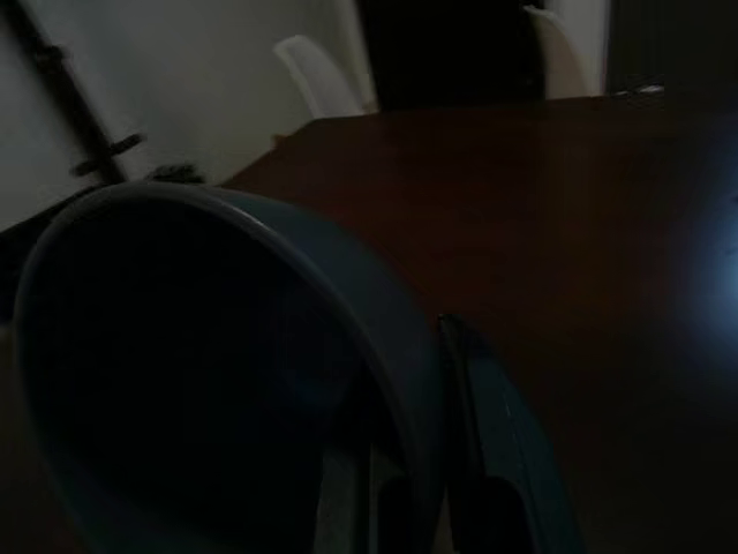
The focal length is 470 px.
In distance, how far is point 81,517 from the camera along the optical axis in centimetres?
10.5

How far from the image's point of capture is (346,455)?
0.227 ft

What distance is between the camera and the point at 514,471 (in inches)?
2.56

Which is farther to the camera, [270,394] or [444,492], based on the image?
[270,394]

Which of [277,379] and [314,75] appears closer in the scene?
[277,379]

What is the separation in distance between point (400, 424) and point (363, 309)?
0.057 ft

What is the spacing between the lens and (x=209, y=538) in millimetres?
118

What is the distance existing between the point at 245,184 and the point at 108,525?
539 millimetres

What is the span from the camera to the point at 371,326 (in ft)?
0.229

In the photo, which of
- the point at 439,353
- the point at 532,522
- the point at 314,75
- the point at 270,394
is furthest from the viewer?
the point at 314,75

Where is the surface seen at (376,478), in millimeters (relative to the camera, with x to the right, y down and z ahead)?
(1, 29, 66)

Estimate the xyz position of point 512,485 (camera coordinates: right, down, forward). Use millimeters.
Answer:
(19, 29, 63)

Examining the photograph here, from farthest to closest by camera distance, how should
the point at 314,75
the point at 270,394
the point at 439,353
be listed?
the point at 314,75, the point at 270,394, the point at 439,353

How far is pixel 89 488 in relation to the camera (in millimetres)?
109

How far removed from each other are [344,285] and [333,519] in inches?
1.27

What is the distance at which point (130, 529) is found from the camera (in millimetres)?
109

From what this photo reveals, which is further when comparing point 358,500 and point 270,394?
point 270,394

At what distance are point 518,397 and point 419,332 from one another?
0.79 inches

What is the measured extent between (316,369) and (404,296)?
0.065 metres

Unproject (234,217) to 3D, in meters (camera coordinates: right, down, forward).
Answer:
(-0.021, -0.008, 0.072)

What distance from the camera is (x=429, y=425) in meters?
0.072

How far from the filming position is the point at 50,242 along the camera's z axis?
8.7 centimetres

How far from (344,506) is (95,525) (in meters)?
0.077
